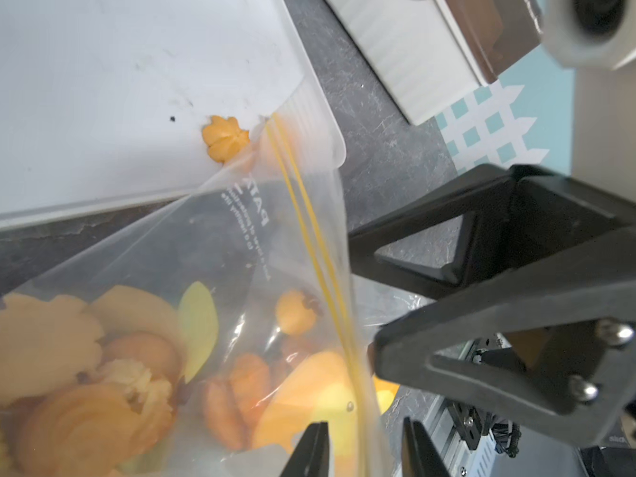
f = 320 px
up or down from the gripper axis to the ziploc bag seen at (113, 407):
Down
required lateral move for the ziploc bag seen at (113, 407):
Left
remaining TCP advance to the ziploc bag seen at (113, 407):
3 cm
